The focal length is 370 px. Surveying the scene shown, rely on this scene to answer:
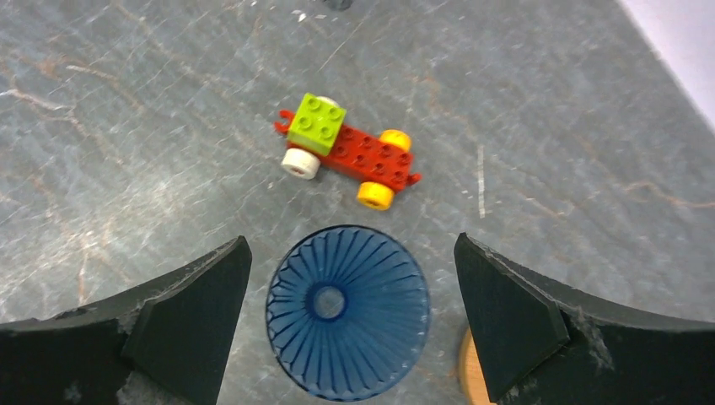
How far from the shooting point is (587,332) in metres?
0.065

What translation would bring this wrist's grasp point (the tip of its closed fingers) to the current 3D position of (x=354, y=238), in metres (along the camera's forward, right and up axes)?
(0.071, 0.001, -0.004)

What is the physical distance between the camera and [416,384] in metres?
0.281

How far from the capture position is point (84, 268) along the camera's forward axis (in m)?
0.243

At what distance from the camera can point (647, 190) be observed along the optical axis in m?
0.385

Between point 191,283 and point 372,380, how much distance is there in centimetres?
14.1

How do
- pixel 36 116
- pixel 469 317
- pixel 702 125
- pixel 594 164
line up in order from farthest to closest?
pixel 702 125 → pixel 594 164 → pixel 36 116 → pixel 469 317

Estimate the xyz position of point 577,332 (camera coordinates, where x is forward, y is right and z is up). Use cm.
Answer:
(6.8, 4.2, -2.4)

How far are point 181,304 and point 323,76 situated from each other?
265 mm

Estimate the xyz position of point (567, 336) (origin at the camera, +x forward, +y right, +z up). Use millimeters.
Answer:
(71, 42, -26)

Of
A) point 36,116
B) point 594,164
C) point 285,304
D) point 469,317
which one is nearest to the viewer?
point 469,317

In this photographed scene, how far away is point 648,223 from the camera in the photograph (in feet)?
1.231

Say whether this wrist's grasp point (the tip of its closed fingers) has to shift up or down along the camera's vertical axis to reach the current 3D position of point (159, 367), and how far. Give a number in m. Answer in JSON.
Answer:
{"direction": "down", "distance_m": 0.020}

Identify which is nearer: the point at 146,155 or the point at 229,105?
the point at 146,155

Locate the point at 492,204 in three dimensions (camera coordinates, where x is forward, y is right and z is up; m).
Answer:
(0.333, 0.125, -0.001)

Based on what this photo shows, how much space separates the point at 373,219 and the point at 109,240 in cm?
19.3

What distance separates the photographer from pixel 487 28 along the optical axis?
1.234 feet

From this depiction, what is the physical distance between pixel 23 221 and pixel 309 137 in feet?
0.648

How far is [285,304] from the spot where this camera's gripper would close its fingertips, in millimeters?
79

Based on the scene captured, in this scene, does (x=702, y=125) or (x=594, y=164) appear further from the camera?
(x=702, y=125)

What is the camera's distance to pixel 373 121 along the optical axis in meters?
0.321

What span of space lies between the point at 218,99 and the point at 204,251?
121 millimetres

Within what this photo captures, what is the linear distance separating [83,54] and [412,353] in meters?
0.316

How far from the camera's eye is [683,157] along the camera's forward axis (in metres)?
0.409

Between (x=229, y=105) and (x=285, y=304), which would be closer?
(x=285, y=304)

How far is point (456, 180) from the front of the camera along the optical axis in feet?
1.079

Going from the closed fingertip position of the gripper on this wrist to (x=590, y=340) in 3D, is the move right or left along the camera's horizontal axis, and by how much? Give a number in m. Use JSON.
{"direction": "right", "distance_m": 0.043}
